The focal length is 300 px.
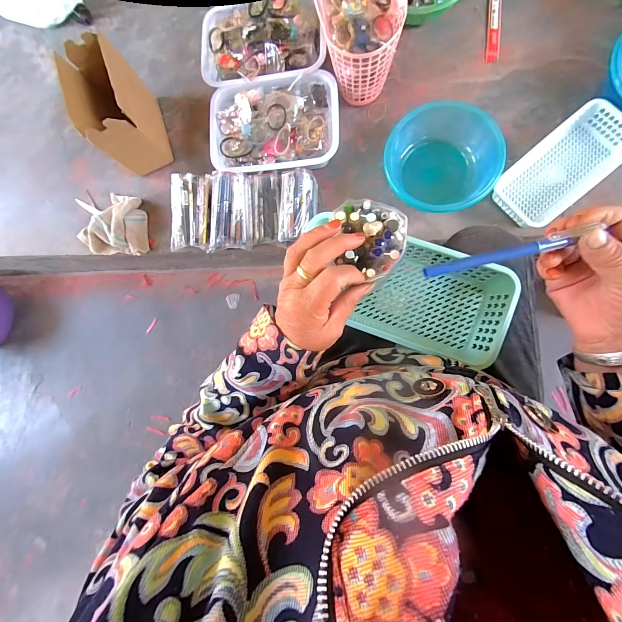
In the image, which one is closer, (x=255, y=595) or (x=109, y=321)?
(x=255, y=595)

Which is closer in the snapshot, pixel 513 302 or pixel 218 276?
pixel 513 302

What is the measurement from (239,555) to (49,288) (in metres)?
1.21

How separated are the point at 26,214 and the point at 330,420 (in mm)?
1070

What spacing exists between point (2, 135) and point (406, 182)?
111.9 centimetres

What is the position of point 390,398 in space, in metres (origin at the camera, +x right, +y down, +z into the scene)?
(0.062, 0.069, 0.231)

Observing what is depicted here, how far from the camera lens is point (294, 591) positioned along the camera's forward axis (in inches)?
5.50

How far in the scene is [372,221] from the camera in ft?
0.88

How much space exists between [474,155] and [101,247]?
3.005 feet

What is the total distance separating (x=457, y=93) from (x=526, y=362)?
63.6 centimetres

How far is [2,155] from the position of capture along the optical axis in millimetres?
836

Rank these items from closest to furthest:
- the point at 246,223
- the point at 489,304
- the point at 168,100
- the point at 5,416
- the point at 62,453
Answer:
the point at 489,304 → the point at 246,223 → the point at 168,100 → the point at 62,453 → the point at 5,416

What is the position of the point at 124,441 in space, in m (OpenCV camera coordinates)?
(-0.598, 0.419, 0.946)

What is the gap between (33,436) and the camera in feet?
3.26

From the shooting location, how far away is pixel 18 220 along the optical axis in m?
0.82

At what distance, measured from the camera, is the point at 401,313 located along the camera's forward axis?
0.41 m

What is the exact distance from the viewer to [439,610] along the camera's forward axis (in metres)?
0.12

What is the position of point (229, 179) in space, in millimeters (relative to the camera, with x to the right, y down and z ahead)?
(-173, -277, 624)

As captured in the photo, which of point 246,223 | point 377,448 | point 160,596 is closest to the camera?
point 160,596

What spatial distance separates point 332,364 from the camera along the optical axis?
36.7 centimetres

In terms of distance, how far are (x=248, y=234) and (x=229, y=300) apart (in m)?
0.29

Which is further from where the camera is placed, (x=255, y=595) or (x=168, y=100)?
(x=168, y=100)

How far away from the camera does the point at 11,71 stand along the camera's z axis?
87.5 centimetres
